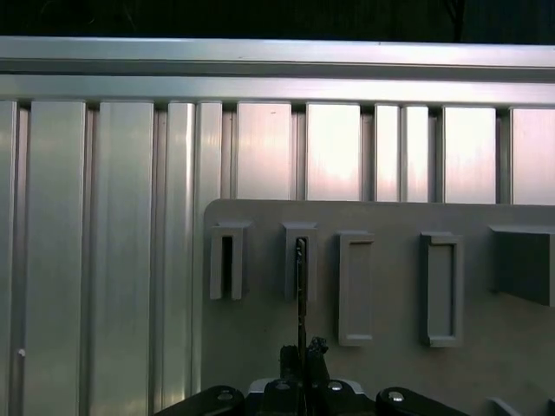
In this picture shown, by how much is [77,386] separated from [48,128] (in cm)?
14.8

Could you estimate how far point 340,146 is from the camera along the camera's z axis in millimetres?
196

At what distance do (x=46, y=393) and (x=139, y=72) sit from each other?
0.191 metres

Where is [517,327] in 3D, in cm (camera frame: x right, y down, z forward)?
(13.5, 6.4, 19.0)

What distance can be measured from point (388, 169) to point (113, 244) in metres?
0.162

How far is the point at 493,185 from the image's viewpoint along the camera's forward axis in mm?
197

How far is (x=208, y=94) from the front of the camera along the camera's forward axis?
7.72 inches

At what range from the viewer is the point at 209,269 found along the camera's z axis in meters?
0.190

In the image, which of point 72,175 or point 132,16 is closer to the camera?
point 72,175

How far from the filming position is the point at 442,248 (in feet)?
0.594

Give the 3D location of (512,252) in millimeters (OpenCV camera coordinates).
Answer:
(122, 21, 175)

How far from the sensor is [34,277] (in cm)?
19.3

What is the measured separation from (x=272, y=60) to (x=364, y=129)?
66 mm

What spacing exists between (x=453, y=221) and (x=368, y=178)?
0.172ft

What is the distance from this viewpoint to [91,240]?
0.638 ft

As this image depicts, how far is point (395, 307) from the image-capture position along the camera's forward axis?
188 millimetres

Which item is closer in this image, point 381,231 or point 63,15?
point 381,231

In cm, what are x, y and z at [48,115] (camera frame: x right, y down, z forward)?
(-13.1, -5.6, 19.5)

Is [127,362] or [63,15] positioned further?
[63,15]

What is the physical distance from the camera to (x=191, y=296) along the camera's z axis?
0.635ft

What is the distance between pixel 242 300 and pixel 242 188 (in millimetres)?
62
